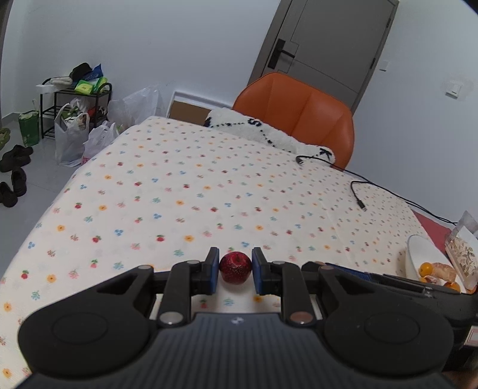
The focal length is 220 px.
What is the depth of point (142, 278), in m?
0.085
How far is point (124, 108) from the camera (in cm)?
121.0
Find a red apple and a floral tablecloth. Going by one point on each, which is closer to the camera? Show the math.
Red apple: pixel (235, 267), depth ≈ 14.4 cm
Floral tablecloth: pixel (179, 191), depth ≈ 24.0 cm
Comparison: 14.4 < 24.0
Answer: red apple
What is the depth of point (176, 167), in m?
0.275
